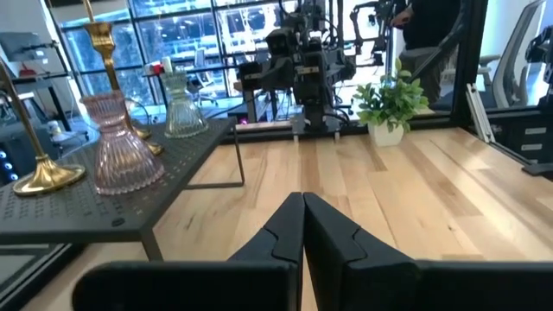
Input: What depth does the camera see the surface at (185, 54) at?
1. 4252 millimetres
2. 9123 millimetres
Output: 1.
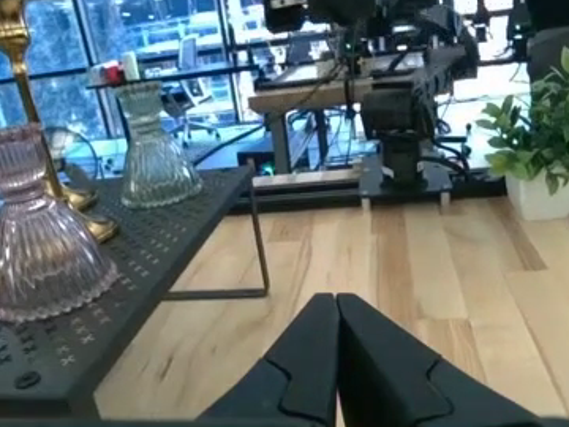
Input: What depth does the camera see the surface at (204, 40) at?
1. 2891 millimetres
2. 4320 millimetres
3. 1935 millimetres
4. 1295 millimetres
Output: 2.
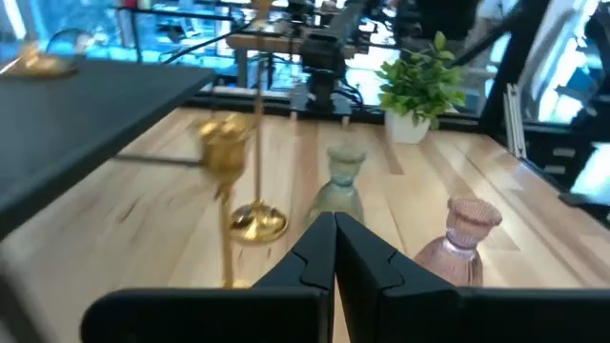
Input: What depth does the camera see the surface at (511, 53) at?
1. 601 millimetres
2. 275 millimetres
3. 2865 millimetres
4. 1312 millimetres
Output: 1.
